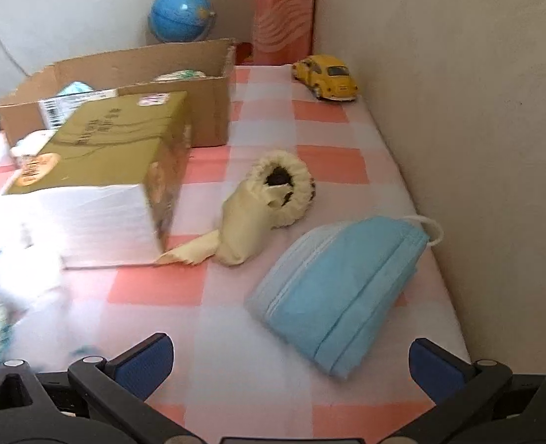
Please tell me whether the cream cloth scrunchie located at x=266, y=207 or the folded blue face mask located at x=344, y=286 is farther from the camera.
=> cream cloth scrunchie
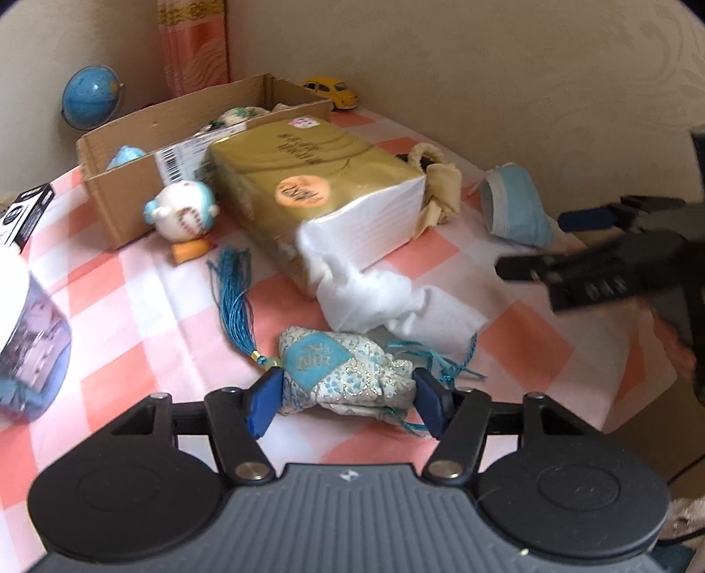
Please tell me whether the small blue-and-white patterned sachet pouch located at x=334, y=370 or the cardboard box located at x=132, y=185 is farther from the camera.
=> cardboard box
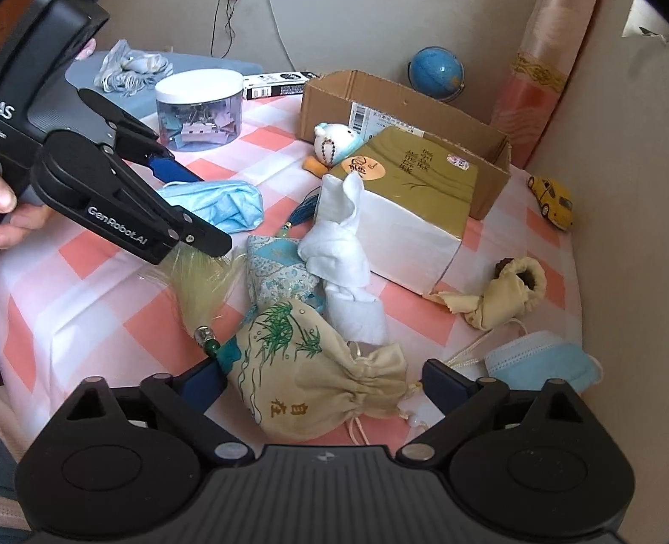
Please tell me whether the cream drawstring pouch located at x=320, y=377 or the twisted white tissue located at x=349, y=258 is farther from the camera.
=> twisted white tissue
